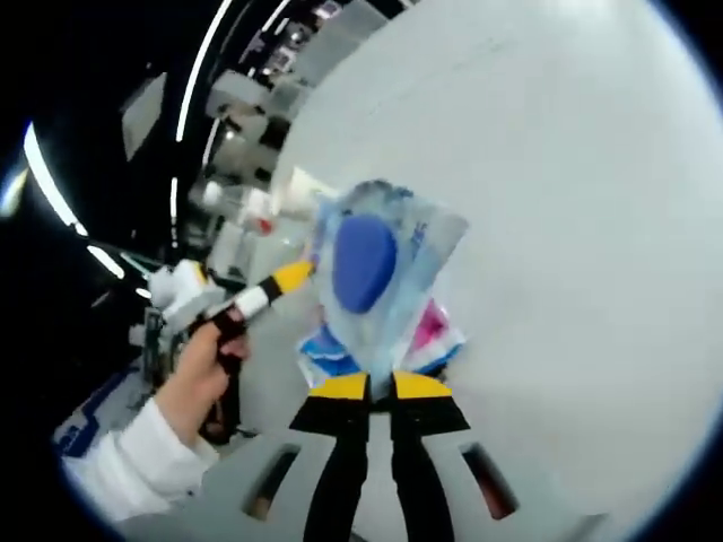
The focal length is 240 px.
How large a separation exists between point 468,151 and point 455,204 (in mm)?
54

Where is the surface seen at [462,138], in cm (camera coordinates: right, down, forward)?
(8.3, -11.8, 19.0)

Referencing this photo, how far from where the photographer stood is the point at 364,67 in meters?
0.445

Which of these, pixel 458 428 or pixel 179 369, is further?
pixel 179 369

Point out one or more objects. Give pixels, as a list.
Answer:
- packet (380,282)

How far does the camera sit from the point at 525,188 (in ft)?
0.457

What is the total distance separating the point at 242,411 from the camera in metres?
0.461

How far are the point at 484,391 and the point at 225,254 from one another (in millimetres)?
2058

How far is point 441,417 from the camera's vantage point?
68mm

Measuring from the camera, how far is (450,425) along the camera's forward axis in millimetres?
64

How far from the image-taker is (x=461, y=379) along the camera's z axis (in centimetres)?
14.2

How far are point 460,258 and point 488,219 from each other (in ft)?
0.118

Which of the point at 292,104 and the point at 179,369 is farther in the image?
the point at 292,104

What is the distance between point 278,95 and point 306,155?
241.0 centimetres

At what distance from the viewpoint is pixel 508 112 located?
0.156 metres

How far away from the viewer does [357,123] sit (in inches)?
14.07

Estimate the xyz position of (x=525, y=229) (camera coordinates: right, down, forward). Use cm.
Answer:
(10.2, -2.3, 13.5)

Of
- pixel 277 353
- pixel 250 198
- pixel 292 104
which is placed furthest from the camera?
pixel 292 104
